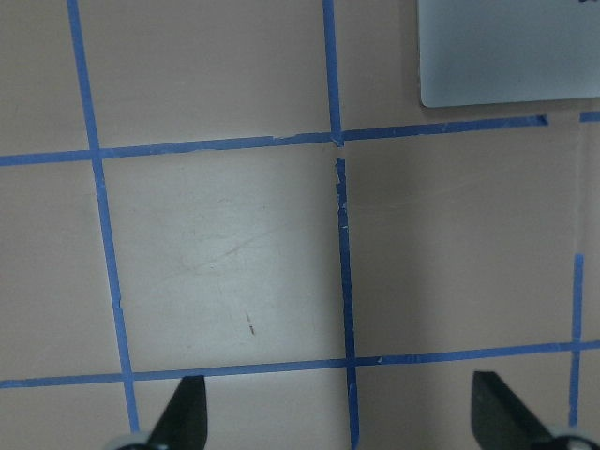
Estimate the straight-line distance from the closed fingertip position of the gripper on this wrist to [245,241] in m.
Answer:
0.301

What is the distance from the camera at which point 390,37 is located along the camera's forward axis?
1.362 feet

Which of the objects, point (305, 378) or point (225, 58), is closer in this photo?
point (225, 58)

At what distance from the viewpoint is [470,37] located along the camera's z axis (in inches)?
16.03

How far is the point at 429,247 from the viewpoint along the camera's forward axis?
1.475ft

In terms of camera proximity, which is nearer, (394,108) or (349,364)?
(394,108)

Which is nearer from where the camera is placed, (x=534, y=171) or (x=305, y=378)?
(x=534, y=171)

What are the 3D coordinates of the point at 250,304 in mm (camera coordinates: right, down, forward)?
(-55, 82, 461)

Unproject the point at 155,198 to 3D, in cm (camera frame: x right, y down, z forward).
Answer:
(-15.0, -2.9, 44.2)

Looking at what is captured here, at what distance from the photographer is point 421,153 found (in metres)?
0.433

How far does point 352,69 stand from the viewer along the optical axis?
420mm

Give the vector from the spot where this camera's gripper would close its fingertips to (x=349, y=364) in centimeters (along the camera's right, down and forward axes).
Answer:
(3.8, 9.2, 31.2)

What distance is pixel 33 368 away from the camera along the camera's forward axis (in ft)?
1.556

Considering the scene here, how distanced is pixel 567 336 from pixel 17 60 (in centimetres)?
62.7

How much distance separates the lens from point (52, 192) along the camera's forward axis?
44.0cm

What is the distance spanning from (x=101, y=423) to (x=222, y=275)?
22.2 centimetres

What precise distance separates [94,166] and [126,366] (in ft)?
0.710

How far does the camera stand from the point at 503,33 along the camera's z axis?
1.330 ft

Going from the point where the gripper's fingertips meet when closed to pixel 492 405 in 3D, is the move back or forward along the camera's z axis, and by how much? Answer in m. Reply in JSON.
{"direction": "back", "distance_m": 0.031}

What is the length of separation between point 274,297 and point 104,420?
239 millimetres

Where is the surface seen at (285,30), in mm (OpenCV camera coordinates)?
(-16, -187, 414)

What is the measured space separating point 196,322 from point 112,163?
18.6cm

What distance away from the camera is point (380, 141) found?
0.432m

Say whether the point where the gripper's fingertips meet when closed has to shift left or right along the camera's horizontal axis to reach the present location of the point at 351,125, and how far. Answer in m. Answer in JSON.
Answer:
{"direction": "right", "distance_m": 0.036}

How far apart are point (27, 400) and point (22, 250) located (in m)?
0.172
